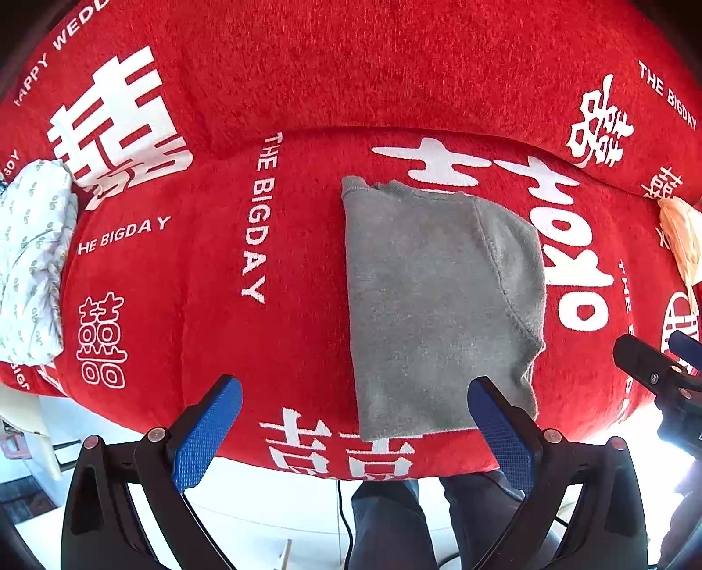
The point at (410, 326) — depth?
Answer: 11 inches
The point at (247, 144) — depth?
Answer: 17 inches
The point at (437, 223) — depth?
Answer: 12 inches
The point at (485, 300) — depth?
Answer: 11 inches
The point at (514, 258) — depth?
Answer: 11 inches
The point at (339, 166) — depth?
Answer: 15 inches
